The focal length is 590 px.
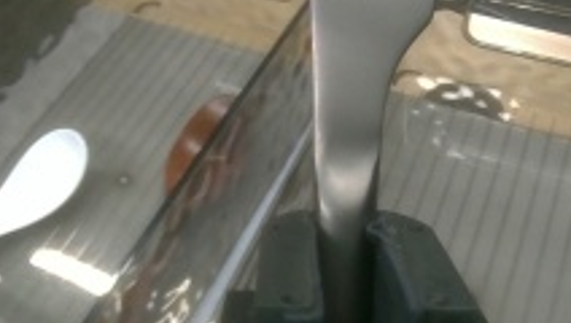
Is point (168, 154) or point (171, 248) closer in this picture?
point (171, 248)

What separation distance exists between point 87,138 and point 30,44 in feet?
0.193

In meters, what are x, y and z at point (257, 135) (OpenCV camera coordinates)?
(-0.013, -0.011, 0.268)

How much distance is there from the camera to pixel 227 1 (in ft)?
1.196

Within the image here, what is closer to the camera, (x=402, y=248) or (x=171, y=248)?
(x=402, y=248)

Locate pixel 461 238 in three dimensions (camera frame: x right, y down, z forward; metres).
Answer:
(0.084, 0.037, 0.277)

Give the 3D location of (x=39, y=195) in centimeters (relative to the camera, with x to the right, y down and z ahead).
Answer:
(-12.5, 1.7, 29.7)

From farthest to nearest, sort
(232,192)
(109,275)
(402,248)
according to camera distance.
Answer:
(109,275)
(232,192)
(402,248)

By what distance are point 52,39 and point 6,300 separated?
150 millimetres

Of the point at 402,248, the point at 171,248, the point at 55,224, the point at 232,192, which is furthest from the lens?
the point at 55,224

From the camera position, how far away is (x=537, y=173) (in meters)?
0.294

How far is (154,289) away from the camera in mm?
226

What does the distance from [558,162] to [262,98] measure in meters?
0.155

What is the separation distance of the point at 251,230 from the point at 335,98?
20.6cm

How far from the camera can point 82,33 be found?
1.190 ft

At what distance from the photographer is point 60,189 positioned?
29.6cm

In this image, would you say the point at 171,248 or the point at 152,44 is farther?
the point at 152,44

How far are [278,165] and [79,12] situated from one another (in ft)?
0.515

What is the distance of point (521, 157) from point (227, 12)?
0.192 meters

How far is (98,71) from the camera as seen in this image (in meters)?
0.367

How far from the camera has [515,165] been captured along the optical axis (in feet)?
0.979

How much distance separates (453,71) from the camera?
0.327 m

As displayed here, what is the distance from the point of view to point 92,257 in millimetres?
292
